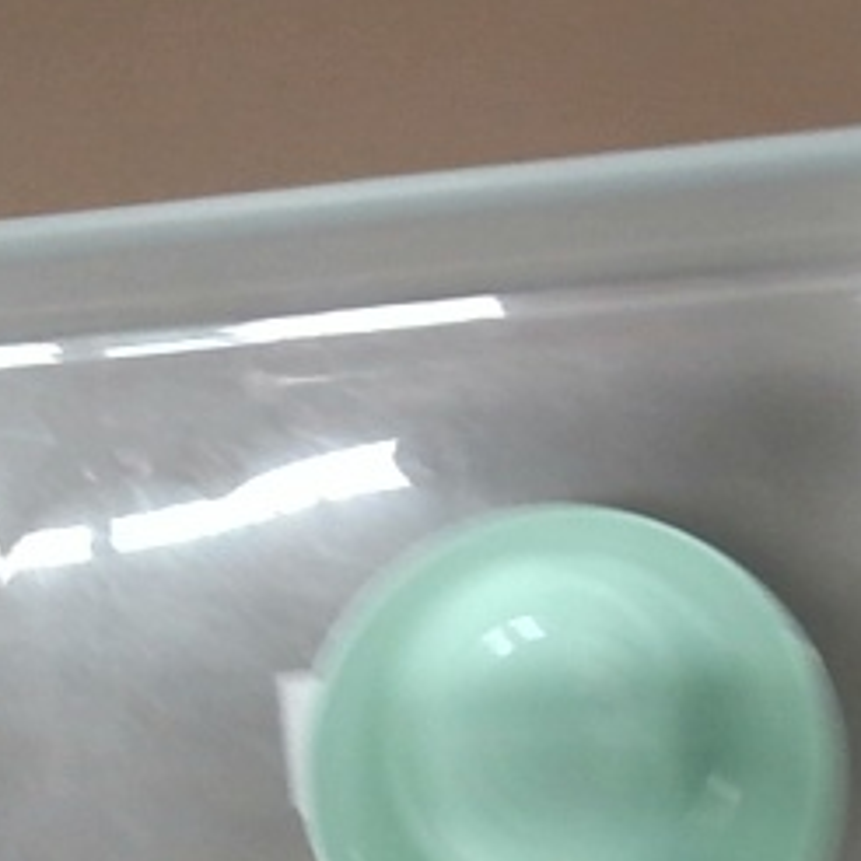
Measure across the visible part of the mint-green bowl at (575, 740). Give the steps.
Real size ≈ 12.7 cm
Edges: (309, 771), (841, 771)
Size in the image = 841 − 309 = 532 px
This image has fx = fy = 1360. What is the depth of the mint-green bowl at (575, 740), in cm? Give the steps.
Depth = focal length × real size / size in the image = 1360 × 12.7 / 532 = 32.5 cm
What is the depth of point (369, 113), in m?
0.347
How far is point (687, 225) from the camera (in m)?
0.294
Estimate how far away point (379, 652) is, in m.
0.353
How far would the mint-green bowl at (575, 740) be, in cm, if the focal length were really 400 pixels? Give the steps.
Depth = focal length × real size / size in the image = 400 × 12.7 / 532 = 9.5 cm
